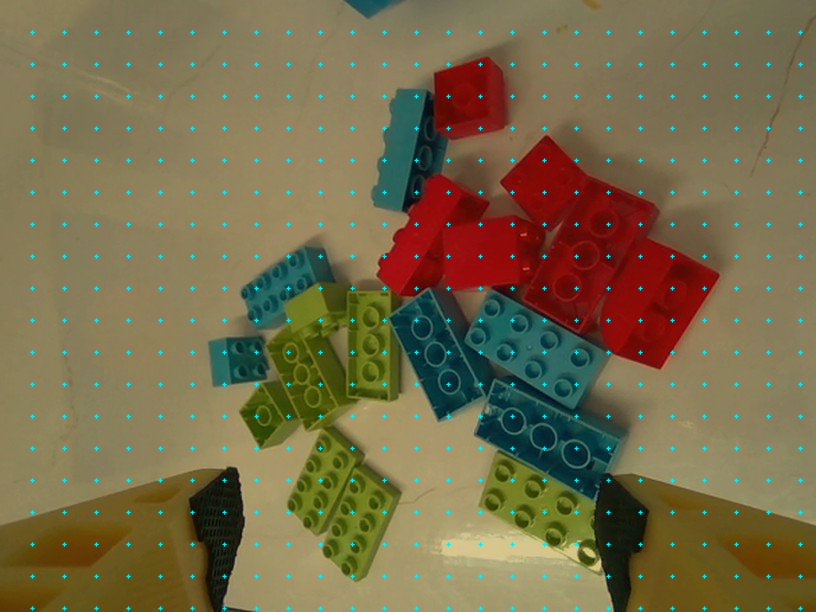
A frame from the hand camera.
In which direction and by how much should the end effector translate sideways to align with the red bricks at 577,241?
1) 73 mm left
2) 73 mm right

2

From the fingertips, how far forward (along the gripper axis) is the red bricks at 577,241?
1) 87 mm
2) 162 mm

2

